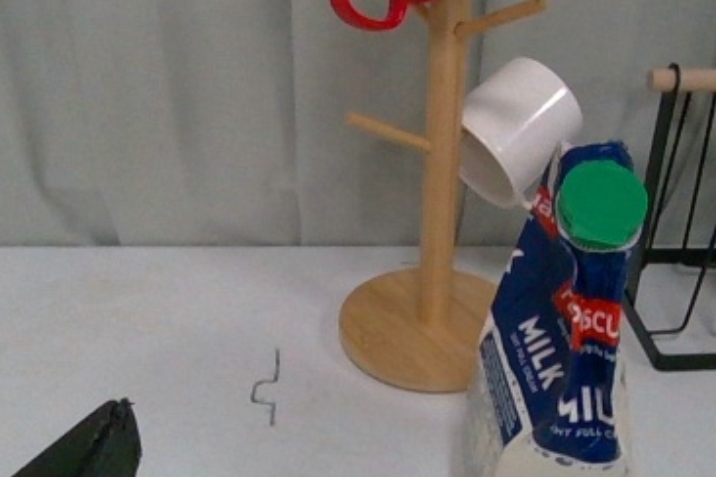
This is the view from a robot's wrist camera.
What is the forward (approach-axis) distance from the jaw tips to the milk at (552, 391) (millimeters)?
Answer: 157 millimeters
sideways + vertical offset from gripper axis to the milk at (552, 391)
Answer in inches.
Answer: Right 2.5 inches / down 5.2 inches
